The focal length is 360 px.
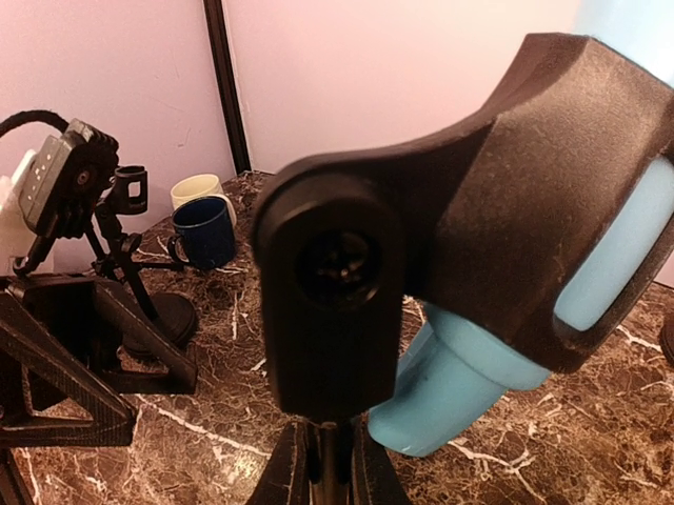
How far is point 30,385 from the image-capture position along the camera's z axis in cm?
10.9

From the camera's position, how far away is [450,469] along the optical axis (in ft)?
0.882

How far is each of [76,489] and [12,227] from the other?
305 millimetres

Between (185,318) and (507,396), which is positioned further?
(185,318)

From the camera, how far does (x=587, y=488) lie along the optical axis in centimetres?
22.0

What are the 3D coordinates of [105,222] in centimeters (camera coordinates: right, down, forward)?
(-23.6, -3.3, 33.4)

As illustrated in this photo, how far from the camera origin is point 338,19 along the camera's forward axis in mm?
538

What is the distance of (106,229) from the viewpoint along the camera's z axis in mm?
338

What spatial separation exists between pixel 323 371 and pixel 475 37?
0.548 metres

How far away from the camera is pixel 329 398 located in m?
0.061

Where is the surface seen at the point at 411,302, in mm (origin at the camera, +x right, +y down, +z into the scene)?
(106, 62, 444)

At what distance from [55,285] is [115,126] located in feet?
1.937

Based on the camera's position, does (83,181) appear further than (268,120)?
No

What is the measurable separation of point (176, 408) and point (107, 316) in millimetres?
228

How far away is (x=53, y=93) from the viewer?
1.514 feet

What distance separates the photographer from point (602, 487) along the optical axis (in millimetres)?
215

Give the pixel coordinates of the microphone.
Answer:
(464,380)

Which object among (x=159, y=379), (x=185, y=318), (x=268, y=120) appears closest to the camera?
(x=159, y=379)

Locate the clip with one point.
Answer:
(420, 263)

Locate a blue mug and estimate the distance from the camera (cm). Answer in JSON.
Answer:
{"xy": [205, 235], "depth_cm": 49.8}
